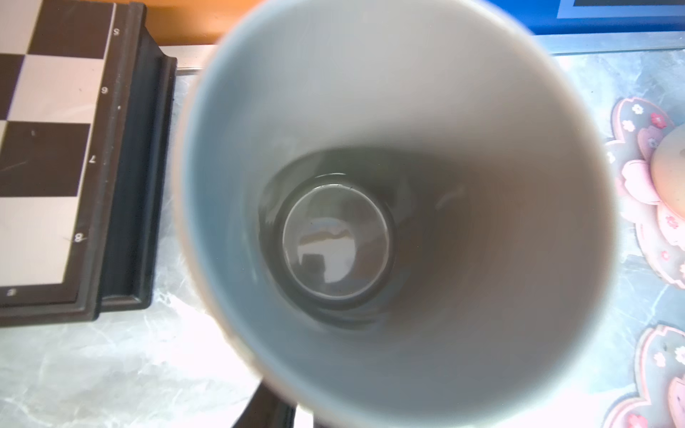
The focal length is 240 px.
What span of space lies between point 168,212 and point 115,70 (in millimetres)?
75

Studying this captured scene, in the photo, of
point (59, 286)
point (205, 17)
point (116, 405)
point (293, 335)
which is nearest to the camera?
point (293, 335)

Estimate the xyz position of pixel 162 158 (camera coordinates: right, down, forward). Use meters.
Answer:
(-0.110, -0.031, 0.153)

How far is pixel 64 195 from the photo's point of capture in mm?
109

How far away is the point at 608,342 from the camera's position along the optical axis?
166mm

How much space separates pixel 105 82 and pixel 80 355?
0.135 m

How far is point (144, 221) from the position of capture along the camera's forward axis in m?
0.137

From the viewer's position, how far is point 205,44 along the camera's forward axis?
200 mm

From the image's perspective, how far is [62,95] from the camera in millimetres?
119

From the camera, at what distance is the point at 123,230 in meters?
0.122

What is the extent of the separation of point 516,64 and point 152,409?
20.0 centimetres

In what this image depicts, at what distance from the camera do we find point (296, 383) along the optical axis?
35mm

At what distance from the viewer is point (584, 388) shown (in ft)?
0.515

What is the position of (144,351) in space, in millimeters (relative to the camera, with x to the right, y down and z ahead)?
(-104, 73, 131)

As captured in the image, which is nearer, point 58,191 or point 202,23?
point 58,191

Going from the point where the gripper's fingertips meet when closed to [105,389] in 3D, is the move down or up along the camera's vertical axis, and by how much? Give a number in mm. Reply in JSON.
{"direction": "down", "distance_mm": 38}

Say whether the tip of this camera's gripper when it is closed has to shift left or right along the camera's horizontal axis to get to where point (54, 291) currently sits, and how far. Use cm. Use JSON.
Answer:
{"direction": "left", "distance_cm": 11.9}

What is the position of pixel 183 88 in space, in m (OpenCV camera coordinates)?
(-0.106, -0.080, 0.168)

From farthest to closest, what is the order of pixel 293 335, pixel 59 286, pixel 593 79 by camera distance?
pixel 593 79 > pixel 59 286 > pixel 293 335

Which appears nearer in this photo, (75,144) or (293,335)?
(293,335)

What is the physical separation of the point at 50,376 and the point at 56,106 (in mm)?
129

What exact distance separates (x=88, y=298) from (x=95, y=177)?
52mm

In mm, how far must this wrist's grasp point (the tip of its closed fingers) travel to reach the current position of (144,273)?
115

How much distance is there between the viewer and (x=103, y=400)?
0.125 m

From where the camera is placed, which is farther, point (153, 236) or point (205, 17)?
point (205, 17)

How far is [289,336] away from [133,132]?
14.2 cm

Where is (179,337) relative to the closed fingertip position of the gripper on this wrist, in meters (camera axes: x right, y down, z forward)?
(-0.088, 0.016, 0.040)
